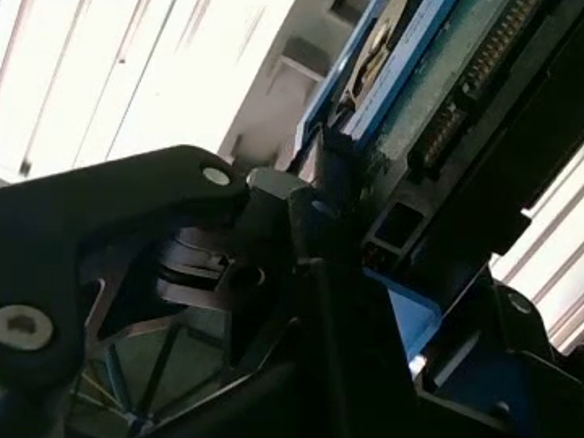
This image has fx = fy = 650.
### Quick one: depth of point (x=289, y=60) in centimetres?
About 47.8 centimetres

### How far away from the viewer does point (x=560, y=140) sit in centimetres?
About 11.1 centimetres

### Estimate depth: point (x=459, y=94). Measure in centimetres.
About 11.5 centimetres

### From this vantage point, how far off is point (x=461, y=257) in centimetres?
About 12.3 centimetres

